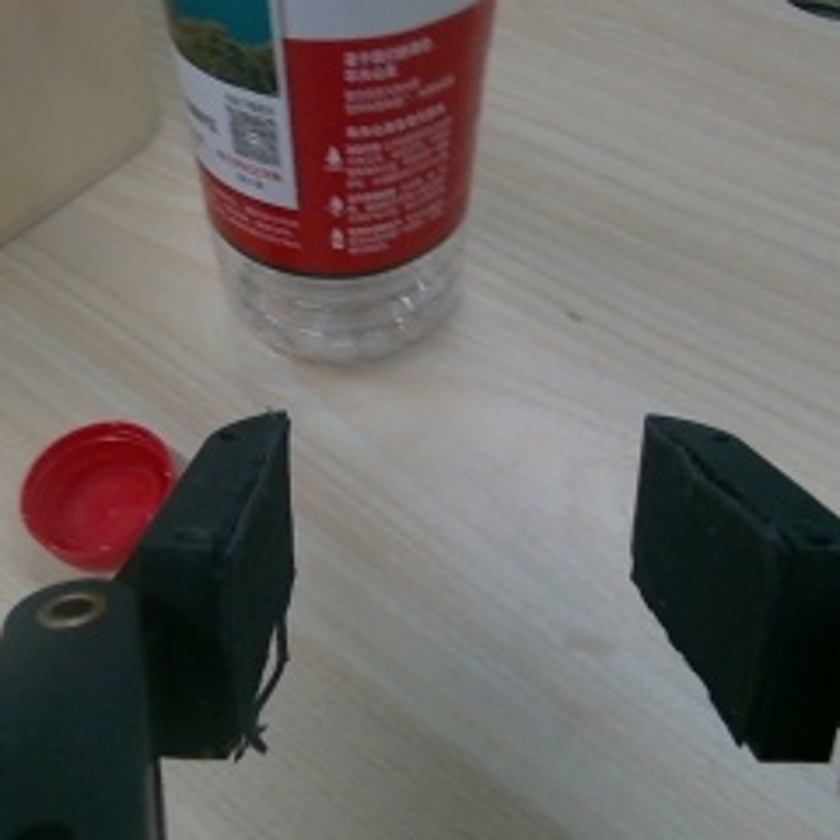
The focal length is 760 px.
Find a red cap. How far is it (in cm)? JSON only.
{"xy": [92, 491], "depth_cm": 17.2}
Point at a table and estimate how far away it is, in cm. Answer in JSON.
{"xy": [782, 264], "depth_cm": 21.6}
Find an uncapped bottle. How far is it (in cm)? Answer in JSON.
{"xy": [337, 159], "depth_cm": 13.9}
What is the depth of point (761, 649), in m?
0.070
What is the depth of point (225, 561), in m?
0.068
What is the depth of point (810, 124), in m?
0.252
